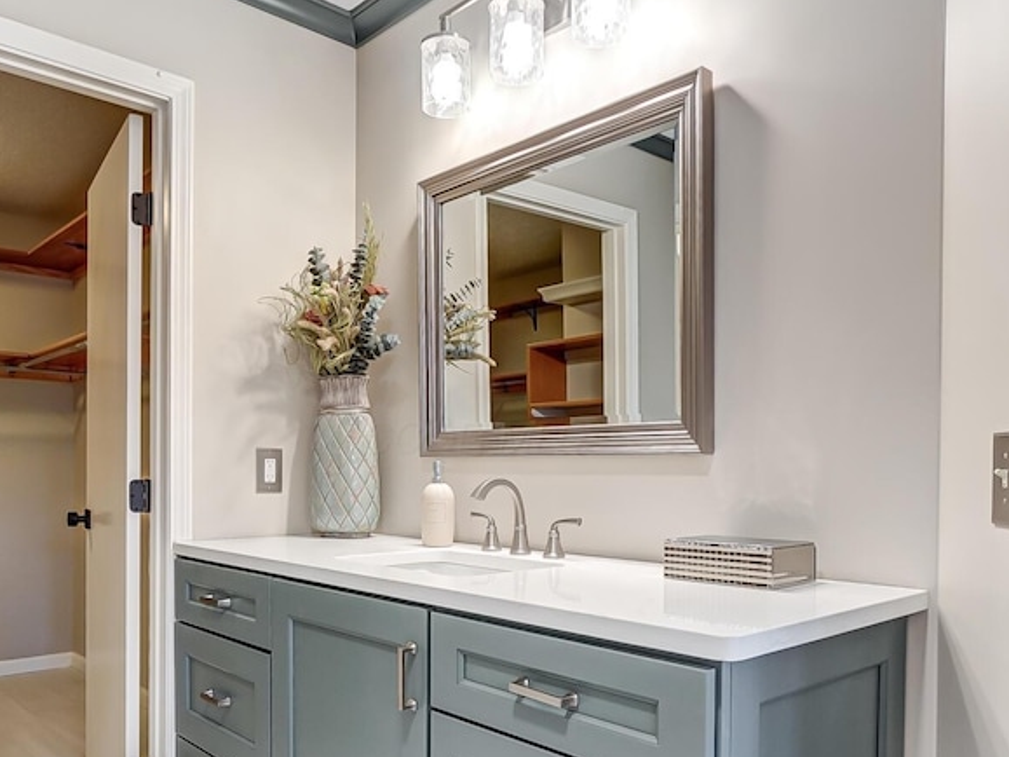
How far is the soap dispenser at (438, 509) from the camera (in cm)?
224.8
